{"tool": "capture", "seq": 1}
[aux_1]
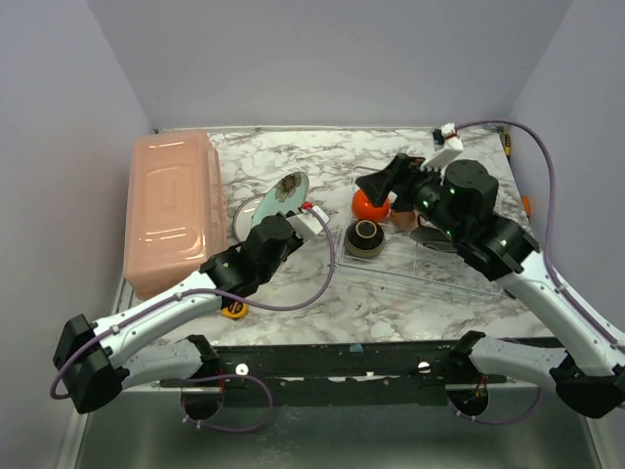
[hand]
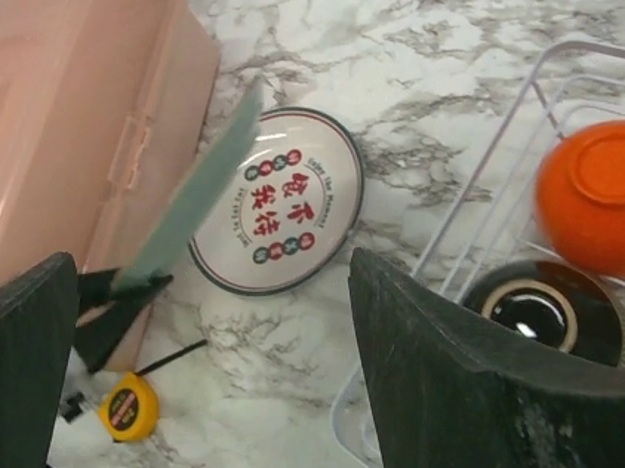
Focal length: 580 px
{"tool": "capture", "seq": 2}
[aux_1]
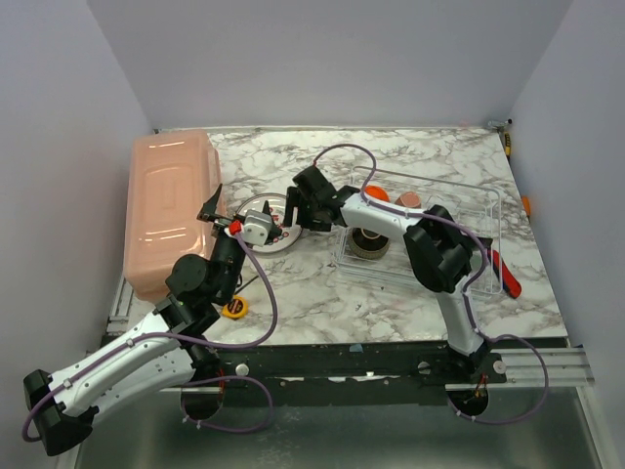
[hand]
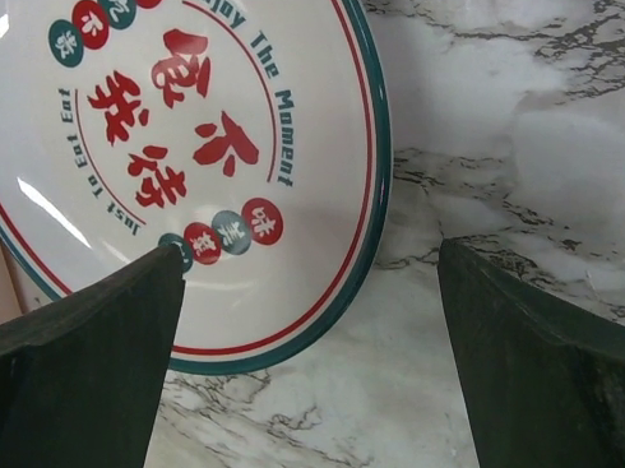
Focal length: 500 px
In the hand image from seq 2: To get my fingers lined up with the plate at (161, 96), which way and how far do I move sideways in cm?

Left: 5.8 centimeters.

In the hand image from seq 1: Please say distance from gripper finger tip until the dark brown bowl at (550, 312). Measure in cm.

~28.5 centimeters.

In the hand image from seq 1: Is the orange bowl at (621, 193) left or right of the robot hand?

Right.

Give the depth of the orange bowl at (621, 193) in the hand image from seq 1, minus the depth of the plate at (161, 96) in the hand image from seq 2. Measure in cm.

16.6 centimeters.

